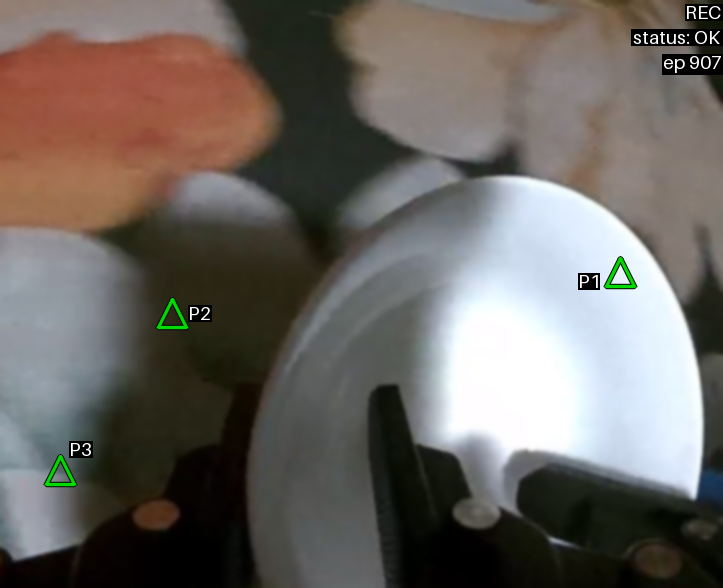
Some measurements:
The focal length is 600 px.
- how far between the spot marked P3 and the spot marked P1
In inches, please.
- about 7 inches
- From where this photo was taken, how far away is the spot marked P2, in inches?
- about 7 inches
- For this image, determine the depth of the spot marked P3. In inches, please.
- about 6 inches
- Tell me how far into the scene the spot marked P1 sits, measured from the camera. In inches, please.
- about 5 inches
